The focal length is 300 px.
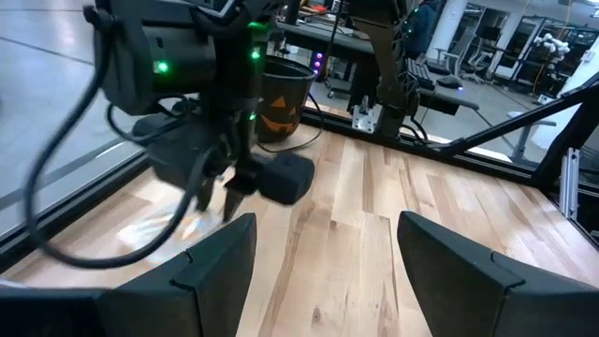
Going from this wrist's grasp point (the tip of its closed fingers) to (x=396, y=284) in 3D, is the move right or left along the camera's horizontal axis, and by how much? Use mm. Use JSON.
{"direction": "right", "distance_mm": 98}

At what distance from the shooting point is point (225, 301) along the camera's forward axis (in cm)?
7.6

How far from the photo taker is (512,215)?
542 millimetres

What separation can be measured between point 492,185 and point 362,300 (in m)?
0.473

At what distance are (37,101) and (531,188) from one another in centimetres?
292.8

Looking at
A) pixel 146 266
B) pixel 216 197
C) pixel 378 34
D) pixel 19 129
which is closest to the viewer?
pixel 146 266

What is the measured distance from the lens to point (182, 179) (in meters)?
0.240

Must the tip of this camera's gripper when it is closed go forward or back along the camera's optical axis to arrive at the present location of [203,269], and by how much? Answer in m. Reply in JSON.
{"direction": "back", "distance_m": 0.043}

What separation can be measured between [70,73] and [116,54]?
3314mm

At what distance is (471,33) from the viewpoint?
168.78 inches

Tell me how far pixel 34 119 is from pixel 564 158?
2.723m

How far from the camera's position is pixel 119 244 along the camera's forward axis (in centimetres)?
31.2

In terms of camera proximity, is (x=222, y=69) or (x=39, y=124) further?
(x=39, y=124)

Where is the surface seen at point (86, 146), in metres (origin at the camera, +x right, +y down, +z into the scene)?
(-1.338, -0.153, 1.864)

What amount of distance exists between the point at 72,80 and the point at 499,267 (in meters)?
3.372

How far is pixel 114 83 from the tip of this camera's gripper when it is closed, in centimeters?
18.0

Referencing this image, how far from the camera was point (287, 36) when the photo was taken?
114.1cm

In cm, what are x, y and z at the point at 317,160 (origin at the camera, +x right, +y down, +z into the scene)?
(2.9, -2.0, 56.4)

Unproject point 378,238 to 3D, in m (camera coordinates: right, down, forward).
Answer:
(0.104, 0.091, 0.412)

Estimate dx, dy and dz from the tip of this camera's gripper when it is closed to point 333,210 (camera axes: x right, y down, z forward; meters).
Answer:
(0.036, 0.038, 0.335)

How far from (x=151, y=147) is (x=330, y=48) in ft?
3.219

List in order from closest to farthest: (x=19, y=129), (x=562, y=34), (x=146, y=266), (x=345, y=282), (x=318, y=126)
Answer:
1. (x=146, y=266)
2. (x=345, y=282)
3. (x=318, y=126)
4. (x=19, y=129)
5. (x=562, y=34)

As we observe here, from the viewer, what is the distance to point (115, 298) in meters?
0.040

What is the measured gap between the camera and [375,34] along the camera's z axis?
455 millimetres

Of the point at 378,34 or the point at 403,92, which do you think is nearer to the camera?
the point at 378,34

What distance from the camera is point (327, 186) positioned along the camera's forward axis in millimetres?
494

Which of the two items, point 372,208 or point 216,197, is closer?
point 216,197
